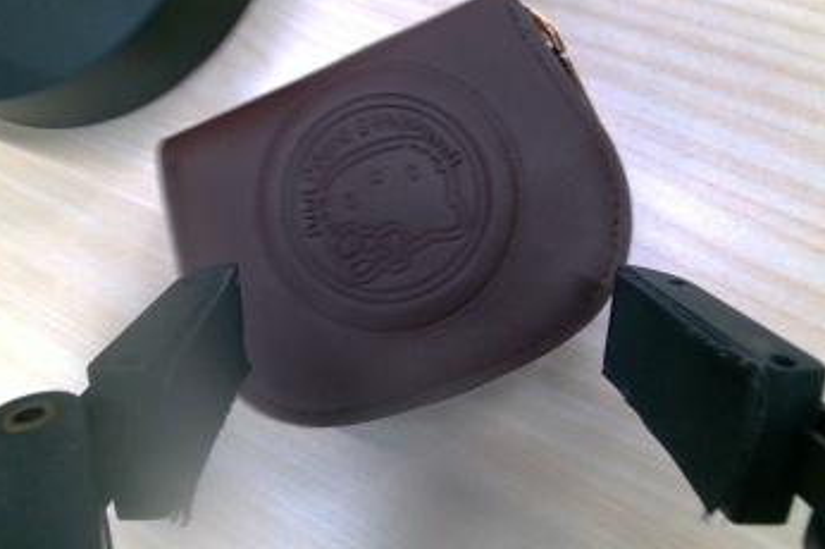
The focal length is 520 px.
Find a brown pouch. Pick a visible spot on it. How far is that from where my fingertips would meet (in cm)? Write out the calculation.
Where the fingertips would meet: at (419, 292), depth: about 11.2 cm
Brown pouch: at (406, 189), depth: about 12.0 cm
Ahead = object depth - fingertip depth = 12.0 - 11.2 = 0.8 cm
Right of the fingertips: about -0.2 cm
Down from the fingertips: about -2.3 cm
Straight-line distance = sqrt(ahead^2 + right^2 + down^2) = sqrt(0.8^2 + (-0.2)^2 + (-2.3)^2) = 2.4 cm
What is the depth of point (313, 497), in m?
0.151
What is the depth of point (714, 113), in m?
0.133
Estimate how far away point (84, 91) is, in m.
0.142
